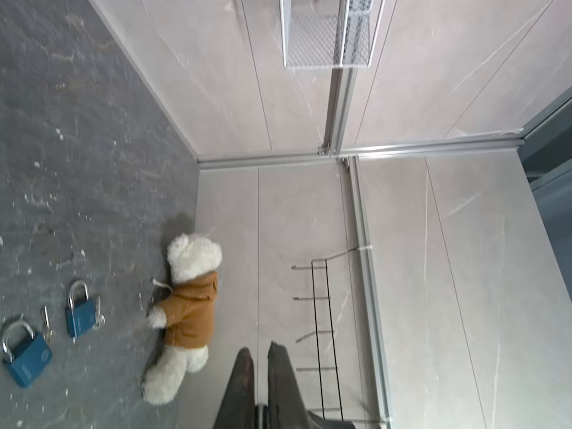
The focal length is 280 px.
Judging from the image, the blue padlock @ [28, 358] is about 2 inches long.
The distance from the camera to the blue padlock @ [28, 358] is 11 inches.
